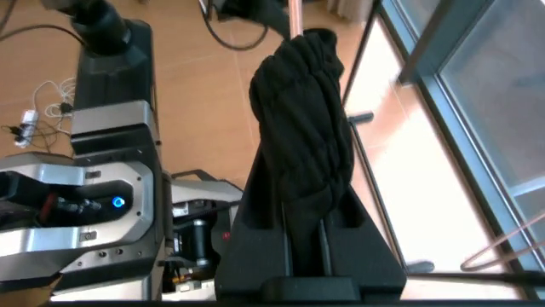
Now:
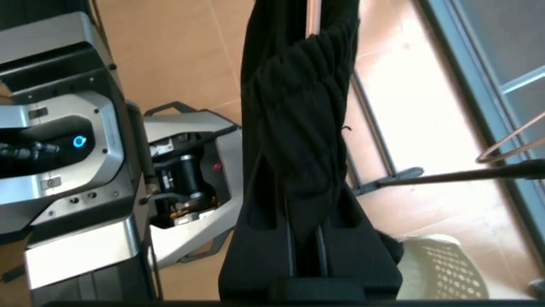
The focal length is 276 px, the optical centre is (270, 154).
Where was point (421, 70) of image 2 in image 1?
[430, 163]
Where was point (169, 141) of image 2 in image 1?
[186, 206]
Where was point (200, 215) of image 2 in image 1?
[202, 284]
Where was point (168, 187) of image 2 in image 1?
[177, 250]
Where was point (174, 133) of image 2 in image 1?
[192, 198]
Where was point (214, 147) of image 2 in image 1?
[227, 216]
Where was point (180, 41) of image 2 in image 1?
[210, 116]
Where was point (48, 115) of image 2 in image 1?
[100, 177]
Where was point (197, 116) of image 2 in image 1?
[215, 185]
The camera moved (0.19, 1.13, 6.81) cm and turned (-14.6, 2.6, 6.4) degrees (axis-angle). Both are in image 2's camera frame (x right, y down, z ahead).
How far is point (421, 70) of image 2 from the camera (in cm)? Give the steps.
Match in image 1: (430, 163)
Lens distortion: small
Corrected for the turn = (430, 163) rotated by (14.6, -2.6, -6.4) degrees = (415, 75)
Disparity in x = 415 - 421 = -6 px, too small to triangulate
Depth by eye ~ 129.0 cm
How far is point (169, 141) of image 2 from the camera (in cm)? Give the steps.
Match in image 1: (186, 206)
Lens distortion: small
Corrected for the turn = (186, 206) rotated by (14.6, -2.6, -6.4) degrees = (176, 145)
Disparity in x = 176 - 169 = 7 px, too small to triangulate
Depth by eye ~ 102.3 cm
